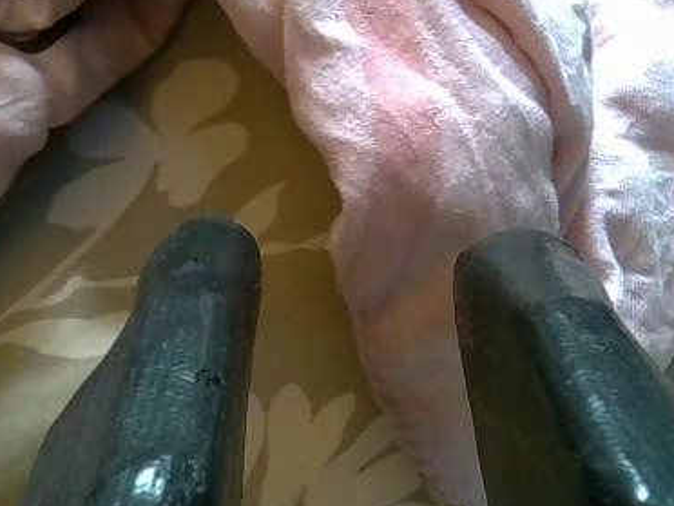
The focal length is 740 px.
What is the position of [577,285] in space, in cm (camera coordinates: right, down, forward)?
(2.6, 0.3, 8.0)

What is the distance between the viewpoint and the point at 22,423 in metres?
0.140

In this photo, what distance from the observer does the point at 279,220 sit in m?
0.148

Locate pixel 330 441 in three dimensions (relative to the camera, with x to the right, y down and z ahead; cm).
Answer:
(-0.2, 3.7, 14.4)

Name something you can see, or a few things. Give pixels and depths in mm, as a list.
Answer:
- blanket [444, 95]: 96 mm

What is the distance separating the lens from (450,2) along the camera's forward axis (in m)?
0.099

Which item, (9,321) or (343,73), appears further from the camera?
(9,321)

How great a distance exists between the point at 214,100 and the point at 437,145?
0.077 meters

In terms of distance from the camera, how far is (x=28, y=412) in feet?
0.458

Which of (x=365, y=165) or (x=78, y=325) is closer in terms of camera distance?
(x=365, y=165)

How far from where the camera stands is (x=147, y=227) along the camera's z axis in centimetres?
14.9

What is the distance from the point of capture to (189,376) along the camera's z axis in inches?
2.48

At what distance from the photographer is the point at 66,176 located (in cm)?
15.3

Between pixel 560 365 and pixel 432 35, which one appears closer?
pixel 560 365

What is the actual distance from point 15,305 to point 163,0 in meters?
0.073

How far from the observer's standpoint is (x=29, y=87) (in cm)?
13.1
